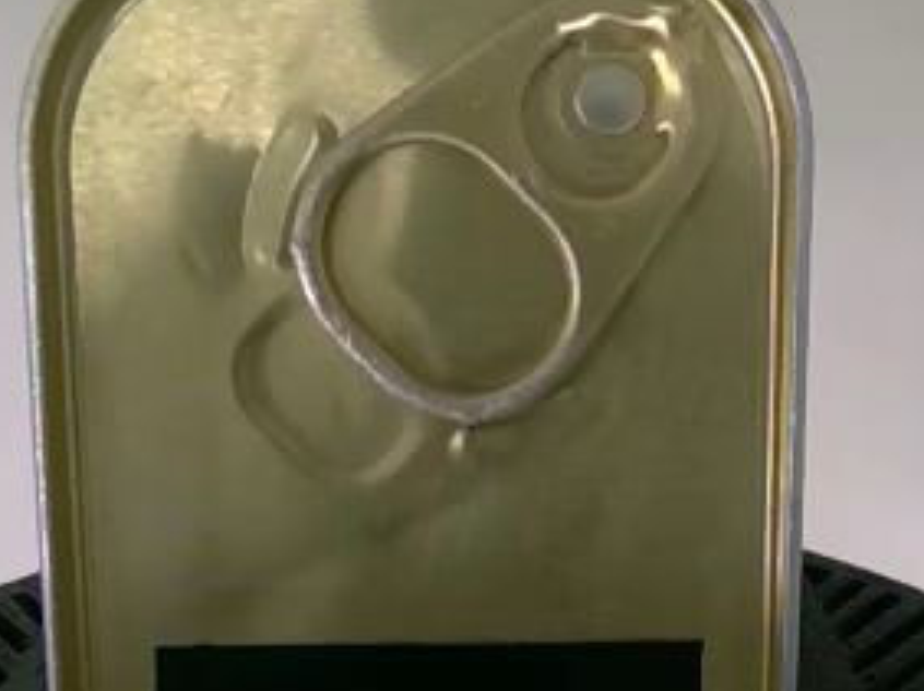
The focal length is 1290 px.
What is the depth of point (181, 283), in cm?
9.0
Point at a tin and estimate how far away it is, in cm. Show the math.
Pixel: (421, 185)
Edges: (47, 553), (794, 553)
Size in the image = 794 - 47 = 747 px
Actual size ≈ 5.3 cm
Depth = focal length × actual size / size in the image = 1290 × 5.3 / 747 = 9.2 cm
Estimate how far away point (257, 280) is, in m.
0.09
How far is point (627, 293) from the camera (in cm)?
9.0
